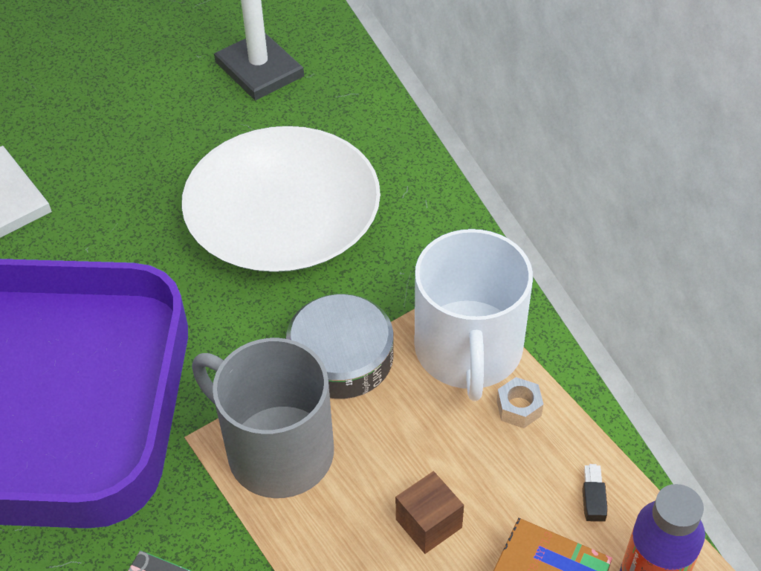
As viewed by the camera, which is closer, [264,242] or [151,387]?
[151,387]

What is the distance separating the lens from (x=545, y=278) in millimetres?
1855

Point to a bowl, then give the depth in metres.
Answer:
(281, 198), 1.058 metres

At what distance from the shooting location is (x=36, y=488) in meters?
0.88

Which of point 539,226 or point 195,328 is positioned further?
point 539,226

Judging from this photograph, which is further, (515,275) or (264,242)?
(264,242)

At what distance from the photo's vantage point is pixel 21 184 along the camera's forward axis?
1060mm

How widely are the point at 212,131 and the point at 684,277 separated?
65.9cm

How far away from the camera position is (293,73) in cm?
115.4

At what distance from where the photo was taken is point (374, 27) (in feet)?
7.39

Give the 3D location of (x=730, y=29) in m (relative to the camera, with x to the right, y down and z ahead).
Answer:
(0.362, -0.264, 1.207)

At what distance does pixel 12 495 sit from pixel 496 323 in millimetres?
370

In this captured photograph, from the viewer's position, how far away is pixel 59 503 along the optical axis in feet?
2.73

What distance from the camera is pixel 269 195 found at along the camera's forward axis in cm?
106.2

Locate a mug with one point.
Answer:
(272, 401)

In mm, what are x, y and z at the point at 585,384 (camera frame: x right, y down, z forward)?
(163, 79, 932)

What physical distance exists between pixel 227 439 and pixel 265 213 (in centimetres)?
27.5

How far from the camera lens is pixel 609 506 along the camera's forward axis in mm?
862

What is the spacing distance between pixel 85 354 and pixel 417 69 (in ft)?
4.31
